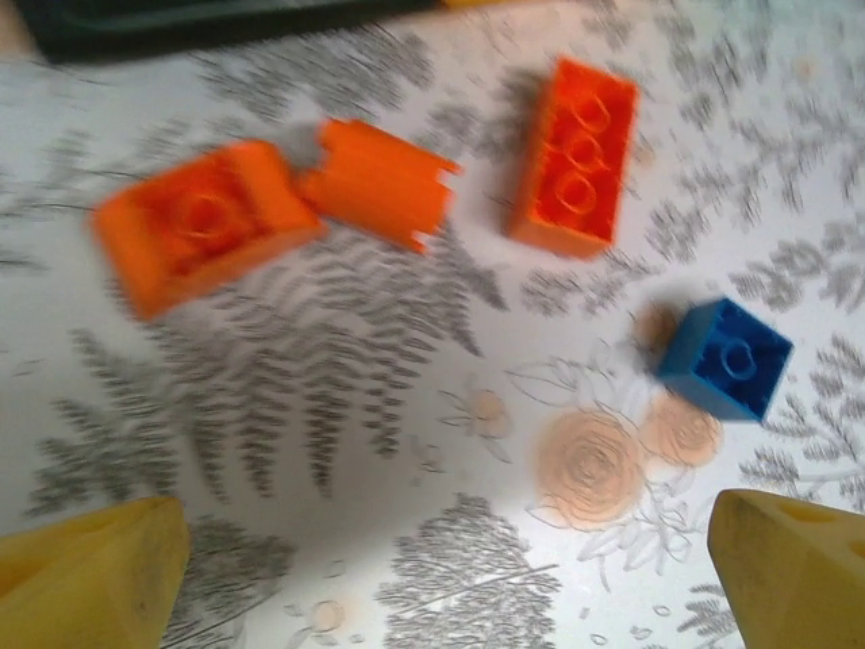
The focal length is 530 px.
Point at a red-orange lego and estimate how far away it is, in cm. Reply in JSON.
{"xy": [193, 226], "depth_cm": 15.0}
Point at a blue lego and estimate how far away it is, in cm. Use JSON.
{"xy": [725, 358], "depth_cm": 17.6}
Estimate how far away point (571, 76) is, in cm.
18.4
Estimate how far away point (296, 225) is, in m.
0.157
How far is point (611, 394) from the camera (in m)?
0.189
